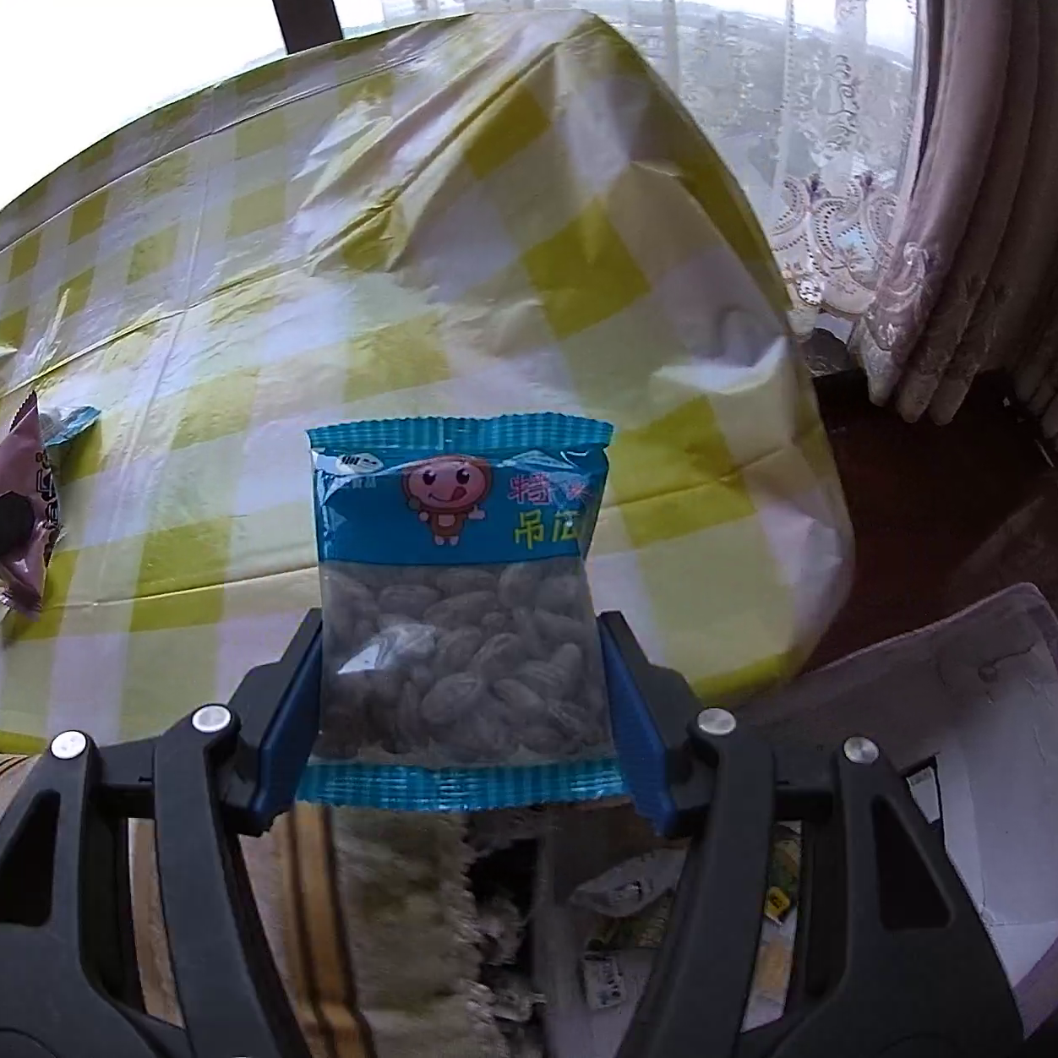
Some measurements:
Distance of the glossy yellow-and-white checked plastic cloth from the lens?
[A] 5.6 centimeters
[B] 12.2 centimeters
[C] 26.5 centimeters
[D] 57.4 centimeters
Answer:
C
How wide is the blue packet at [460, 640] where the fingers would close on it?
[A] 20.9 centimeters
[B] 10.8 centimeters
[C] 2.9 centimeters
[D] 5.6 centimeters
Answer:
D
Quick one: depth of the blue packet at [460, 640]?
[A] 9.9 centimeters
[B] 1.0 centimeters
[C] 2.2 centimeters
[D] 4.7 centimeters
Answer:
A
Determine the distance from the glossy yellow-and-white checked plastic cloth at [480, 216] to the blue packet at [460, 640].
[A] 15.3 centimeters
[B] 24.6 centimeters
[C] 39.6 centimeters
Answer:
B
